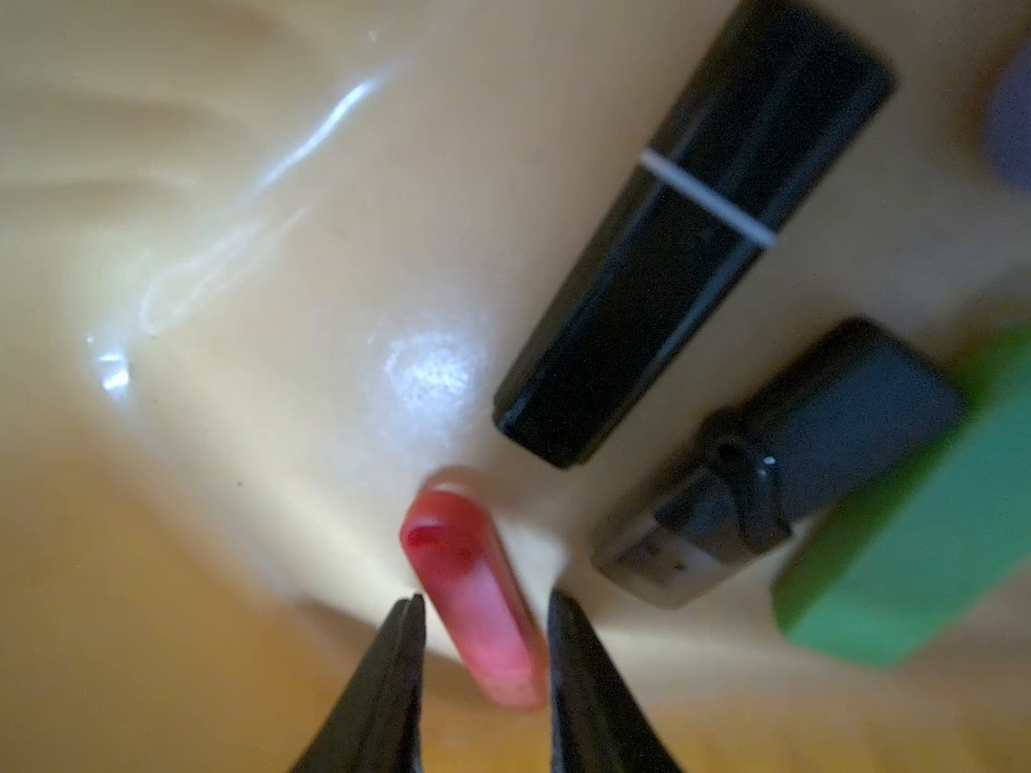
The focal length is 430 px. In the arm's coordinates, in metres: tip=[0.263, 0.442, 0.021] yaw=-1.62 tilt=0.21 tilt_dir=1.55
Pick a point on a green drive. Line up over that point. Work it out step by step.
Green drive: at (924, 534)
Going straight down, the gripper lands at: (489, 631)
Error right in the image ≈ 0.063 m
Error up in the image ≈ 0.041 m
Image right, in the arm's axes = (cos(yaw), sin(yaw)) = (cos(-1.62), sin(-1.62)) = (-0.049, -0.999)
Image up, in the arm's axes = (-sin(yaw), cos(yaw)) = (0.999, -0.049)
Move = error right · image right + error up · image up = 0.063 · (-0.049, -0.999) + 0.041 · (0.999, -0.049) = (0.038, -0.065) m
Target = tip + move = (0.263, 0.442) + (0.038, -0.065) = (0.301, 0.377) m
Distance to move = √(0.038² + (-0.065)²) = 0.075 m
Already lined up (within 0.02 m)? 0.075 ≥ 0.02, so no
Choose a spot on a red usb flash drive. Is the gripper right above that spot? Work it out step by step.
Red usb flash drive: at (473, 602)
Going straight down, the gripper lands at: (489, 631)
Error right in the image ≈ -0.003 m
Error up in the image ≈ 0.014 m
Image right, in the arm's axes = (cos(yaw), sin(yaw)) = (cos(-1.62), sin(-1.62)) = (-0.049, -0.999)
Image up, in the arm's axes = (-sin(yaw), cos(yaw)) = (0.999, -0.049)
Move = error right · image right + error up · image up = -0.003 · (-0.049, -0.999) + 0.014 · (0.999, -0.049) = (0.014, 0.002) m
Target = tip + move = (0.263, 0.442) + (0.014, 0.002) = (0.277, 0.444) m
Distance to move = √(0.014² + 0.002²) = 0.014 m
Lined up (within 0.02 m)? 0.014 < 0.02, so yes
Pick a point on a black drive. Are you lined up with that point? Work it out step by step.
Black drive: at (676, 267)
Going straight down, the gripper lands at: (489, 631)
Error right in the image ≈ 0.022 m
Error up in the image ≈ 0.075 m
Image right, in the arm's axes = (cos(yaw), sin(yaw)) = (cos(-1.62), sin(-1.62)) = (-0.049, -0.999)
Image up, in the arm's axes = (-sin(yaw), cos(yaw)) = (0.999, -0.049)
Move = error right · image right + error up · image up = 0.022 · (-0.049, -0.999) + 0.075 · (0.999, -0.049) = (0.074, -0.026) m
Target = tip + move = (0.263, 0.442) + (0.074, -0.026) = (0.337, 0.416) m
Distance to move = √(0.074² + (-0.026)²) = 0.078 m
Lined up (within 0.02 m)? 0.078 ≥ 0.02, so no
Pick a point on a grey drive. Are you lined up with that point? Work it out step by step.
Grey drive: at (776, 469)
Going straight down, the gripper lands at: (489, 631)
Error right in the image ≈ 0.042 m
Error up in the image ≈ 0.048 m
Image right, in the arm's axes = (cos(yaw), sin(yaw)) = (cos(-1.62), sin(-1.62)) = (-0.049, -0.999)
Image up, in the arm's axes = (-sin(yaw), cos(yaw)) = (0.999, -0.049)
Move = error right · image right + error up · image up = 0.042 · (-0.049, -0.999) + 0.048 · (0.999, -0.049) = (0.046, -0.044) m
Target = tip + move = (0.263, 0.442) + (0.046, -0.044) = (0.309, 0.398) m
Distance to move = √(0.046² + (-0.044)²) = 0.064 m
Lined up (within 0.02 m)? 0.064 ≥ 0.02, so no
